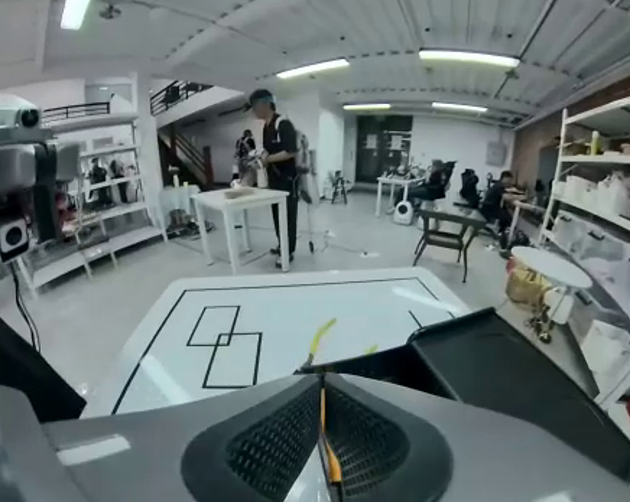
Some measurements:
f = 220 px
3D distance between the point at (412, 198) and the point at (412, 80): 247.7 cm
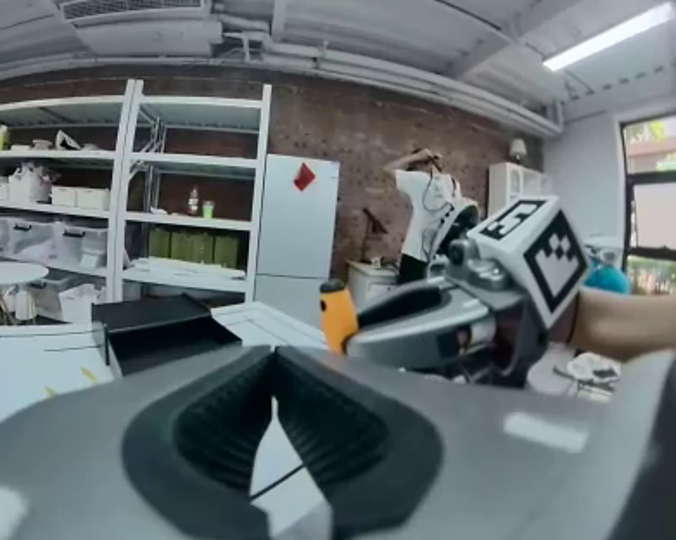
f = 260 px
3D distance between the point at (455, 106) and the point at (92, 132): 398.3 cm
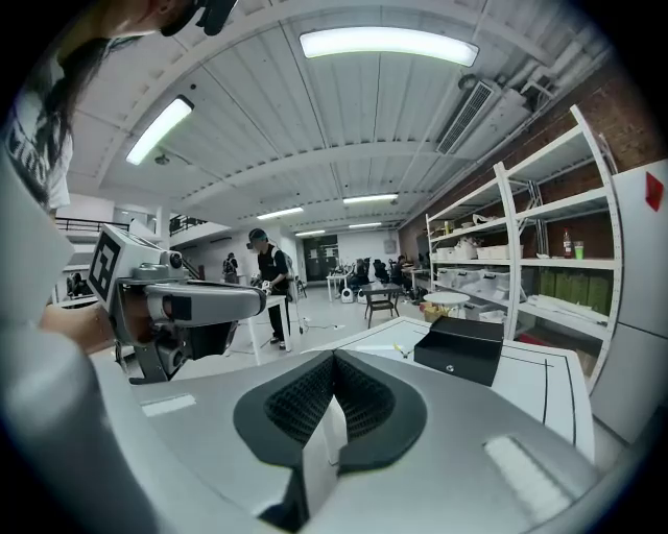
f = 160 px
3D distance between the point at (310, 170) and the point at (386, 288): 251.3 cm
